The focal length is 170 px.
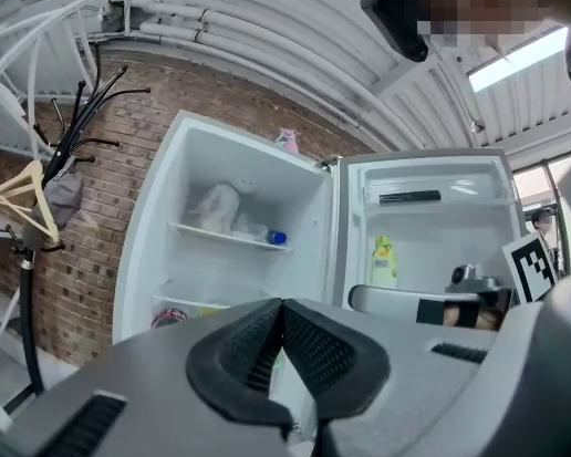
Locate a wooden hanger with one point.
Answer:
(23, 199)

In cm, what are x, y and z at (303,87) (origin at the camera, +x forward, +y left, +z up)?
(110.3, -15.4, 114.4)

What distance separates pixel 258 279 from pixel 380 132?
5.886ft

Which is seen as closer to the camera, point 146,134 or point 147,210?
point 147,210

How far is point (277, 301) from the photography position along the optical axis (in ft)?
0.338

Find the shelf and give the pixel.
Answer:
(229, 237)

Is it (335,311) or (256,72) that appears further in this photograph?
(256,72)

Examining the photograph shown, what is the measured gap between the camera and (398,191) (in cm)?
29.4

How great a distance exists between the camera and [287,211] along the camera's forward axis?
0.685 m

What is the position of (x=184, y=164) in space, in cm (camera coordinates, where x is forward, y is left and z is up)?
(40.5, 28.4, 17.8)

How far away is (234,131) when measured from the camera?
1.287ft

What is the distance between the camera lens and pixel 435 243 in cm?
28.5

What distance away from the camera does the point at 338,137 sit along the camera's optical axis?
145.6 cm

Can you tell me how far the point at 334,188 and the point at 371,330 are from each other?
0.439 m

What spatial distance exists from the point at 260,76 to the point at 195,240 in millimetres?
1372

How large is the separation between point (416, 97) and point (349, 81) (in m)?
0.973

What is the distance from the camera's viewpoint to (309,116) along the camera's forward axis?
4.342 feet

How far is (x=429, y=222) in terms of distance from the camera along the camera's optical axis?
11.63 inches

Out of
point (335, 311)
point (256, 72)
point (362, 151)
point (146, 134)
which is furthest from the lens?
point (362, 151)
